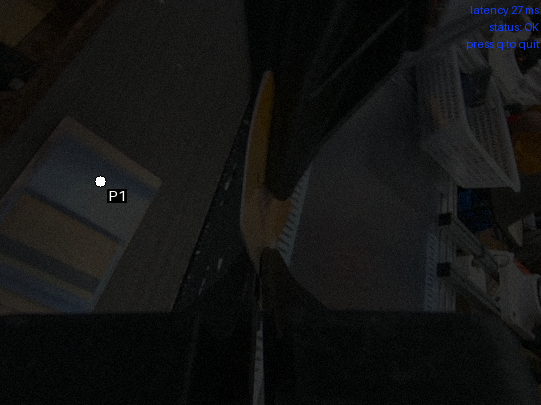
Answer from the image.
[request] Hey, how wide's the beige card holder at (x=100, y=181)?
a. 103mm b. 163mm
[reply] a. 103mm
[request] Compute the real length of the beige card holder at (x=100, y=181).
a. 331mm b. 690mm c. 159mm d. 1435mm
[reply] c. 159mm
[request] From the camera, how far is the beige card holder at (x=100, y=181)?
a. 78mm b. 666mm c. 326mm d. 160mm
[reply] c. 326mm
